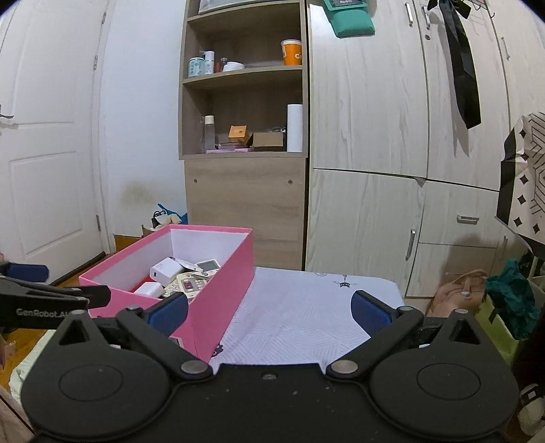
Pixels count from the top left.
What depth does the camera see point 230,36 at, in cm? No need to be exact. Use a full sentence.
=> The camera sees point 230,36 at a depth of 92 centimetres.
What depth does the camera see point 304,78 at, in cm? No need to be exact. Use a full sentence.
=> The camera sees point 304,78 at a depth of 73 centimetres.
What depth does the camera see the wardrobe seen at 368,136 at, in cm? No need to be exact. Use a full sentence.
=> The camera sees the wardrobe seen at 368,136 at a depth of 70 centimetres.
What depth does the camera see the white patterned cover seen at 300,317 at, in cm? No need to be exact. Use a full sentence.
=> The camera sees the white patterned cover seen at 300,317 at a depth of 42 centimetres.
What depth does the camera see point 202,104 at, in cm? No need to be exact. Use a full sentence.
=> The camera sees point 202,104 at a depth of 99 centimetres.
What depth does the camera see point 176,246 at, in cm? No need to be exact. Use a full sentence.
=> The camera sees point 176,246 at a depth of 57 centimetres.
